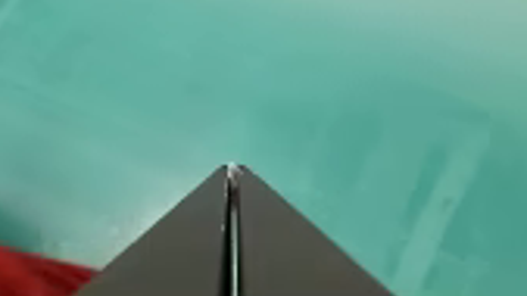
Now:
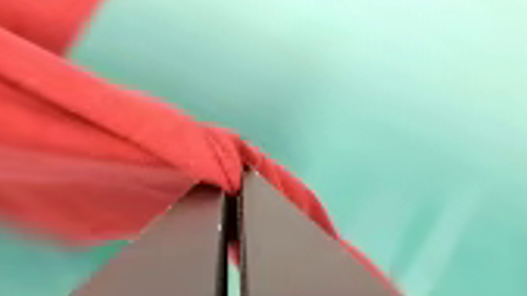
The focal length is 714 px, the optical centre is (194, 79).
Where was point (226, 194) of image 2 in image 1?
on the gripper
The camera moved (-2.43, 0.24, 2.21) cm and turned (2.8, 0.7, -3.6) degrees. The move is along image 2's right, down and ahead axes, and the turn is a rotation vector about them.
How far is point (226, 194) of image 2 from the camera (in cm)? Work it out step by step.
In image 1: it moves with the camera, so can't triangulate
Estimated depth ≈ 14.9 cm
